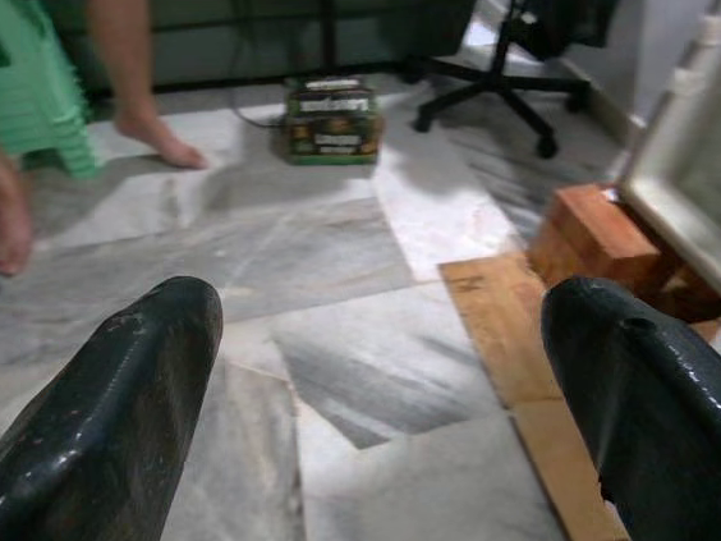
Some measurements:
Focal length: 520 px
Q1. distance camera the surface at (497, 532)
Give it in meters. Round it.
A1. around 0.78 m

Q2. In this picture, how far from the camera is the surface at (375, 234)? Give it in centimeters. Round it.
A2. around 121 cm

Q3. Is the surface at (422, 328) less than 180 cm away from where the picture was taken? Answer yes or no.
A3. yes

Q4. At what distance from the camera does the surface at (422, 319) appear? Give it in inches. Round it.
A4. around 41 in

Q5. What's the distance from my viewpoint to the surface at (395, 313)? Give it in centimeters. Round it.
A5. around 105 cm

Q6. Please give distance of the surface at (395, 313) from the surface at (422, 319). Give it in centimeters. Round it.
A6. around 5 cm

